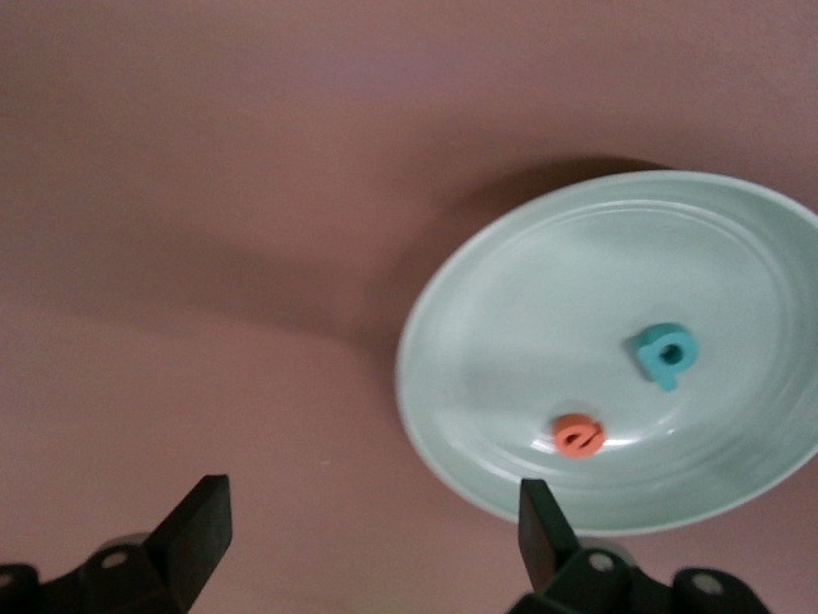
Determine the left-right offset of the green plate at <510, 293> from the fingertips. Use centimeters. 6 centimeters to the right
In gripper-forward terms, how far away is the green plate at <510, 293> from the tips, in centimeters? 7 centimeters
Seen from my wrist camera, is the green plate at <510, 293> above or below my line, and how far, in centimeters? 6 centimeters up
